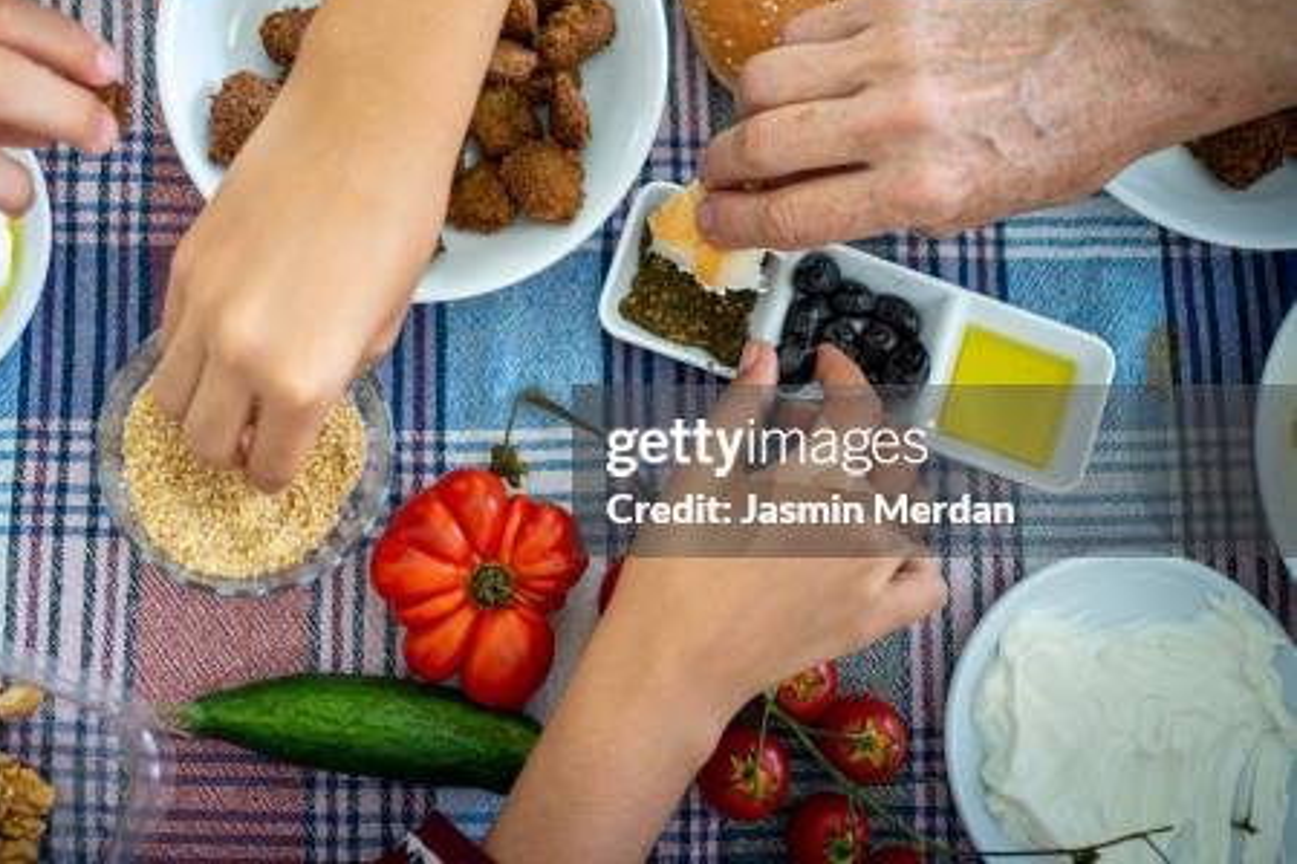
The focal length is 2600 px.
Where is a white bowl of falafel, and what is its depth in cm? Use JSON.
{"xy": [527, 93], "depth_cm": 106.5}
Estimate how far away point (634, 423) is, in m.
1.089
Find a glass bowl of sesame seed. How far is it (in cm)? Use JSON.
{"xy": [226, 504], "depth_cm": 105.8}
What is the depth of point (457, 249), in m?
1.056
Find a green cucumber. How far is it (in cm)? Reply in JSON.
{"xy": [368, 729], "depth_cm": 104.4}
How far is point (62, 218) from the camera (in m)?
1.097
